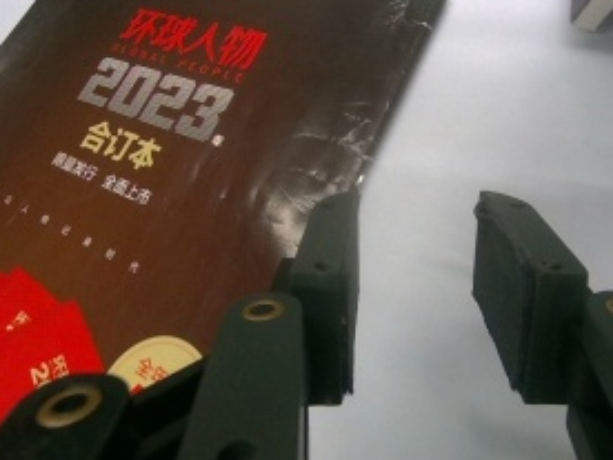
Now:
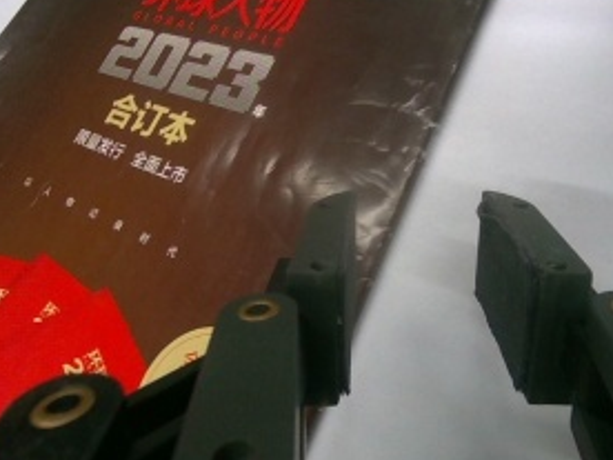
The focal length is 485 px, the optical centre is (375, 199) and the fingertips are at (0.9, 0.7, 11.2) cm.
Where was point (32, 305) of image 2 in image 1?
[5, 314]
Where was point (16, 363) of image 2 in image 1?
out of view
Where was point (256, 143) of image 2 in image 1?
[213, 170]
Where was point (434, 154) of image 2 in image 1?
[369, 181]
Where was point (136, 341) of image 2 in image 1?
[98, 348]
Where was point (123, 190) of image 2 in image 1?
[93, 209]
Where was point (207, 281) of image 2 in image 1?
[163, 294]
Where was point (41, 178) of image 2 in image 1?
[20, 197]
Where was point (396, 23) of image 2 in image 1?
[340, 64]
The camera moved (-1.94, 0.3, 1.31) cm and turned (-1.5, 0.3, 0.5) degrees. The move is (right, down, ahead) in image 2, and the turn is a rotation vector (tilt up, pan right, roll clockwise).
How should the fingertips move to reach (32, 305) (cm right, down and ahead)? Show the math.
Same point in image 1: (5, 314)
Lens distortion: small
With the camera's turn undone = (5, 314) rotated by (1.5, -0.3, -0.5) degrees = (4, 304)
Disparity in x = 4 - 32 = -28 px
Pixels from centre = 4 - 375 = -371 px
Depth = (focal length · move right - pixels from centre · move ahead) / disparity = (485 · (-1.94) - (-371) · 1.31) / (-28) = (-940.9 - (-486.01)) / (-28) = -454.89 / (-28) = 16.2 cm
Right of the camera ≈ -11.6 cm
Down from the camera ≈ 3.6 cm
Offset = (right, down, depth) - fingertips = (-11.6, 3.6, 16.2) - (0.9, 0.7, 11.2) = (-12.5, 2.9, 5.0) cm
If I closed now, would that point be between the fingertips? no
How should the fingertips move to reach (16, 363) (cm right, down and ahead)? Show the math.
Same point in image 1: out of view, so can't triangulate
Depth by eye ≈ 15.1 cm
Right of the camera ≈ -11.3 cm
Down from the camera ≈ 5.2 cm
Offset = (right, down, depth) - fingertips = (-11.3, 5.2, 15.1) - (0.9, 0.7, 11.2) = (-12.2, 4.5, 3.9) cm
If I closed now, would that point be between the fingertips? no
